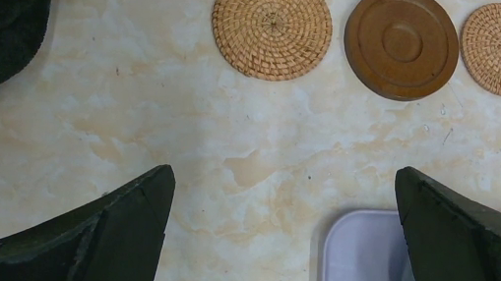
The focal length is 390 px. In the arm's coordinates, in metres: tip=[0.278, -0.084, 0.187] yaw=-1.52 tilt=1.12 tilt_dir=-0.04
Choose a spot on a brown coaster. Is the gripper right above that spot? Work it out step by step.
Brown coaster: pixel (401, 35)
Where the gripper would land: (252, 199)
Offset right in the image ~ 0.135 m
Offset up in the image ~ 0.148 m
Image right, in the arm's axes = (cos(yaw), sin(yaw)) = (cos(-1.52), sin(-1.52)) = (0.051, -0.999)
Image up, in the arm's axes = (-sin(yaw), cos(yaw)) = (0.999, 0.051)
Move = offset right * image right + offset up * image up = 0.135 * (0.051, -0.999) + 0.148 * (0.999, 0.051) = (0.155, -0.127) m
New position = tip + move = (0.278, -0.084) + (0.155, -0.127) = (0.433, -0.211) m
Length of the move = sqrt(0.155**2 + (-0.127)**2) = 0.200 m
Lined up (within 0.02 m)? 0.200 >= 0.02, so no
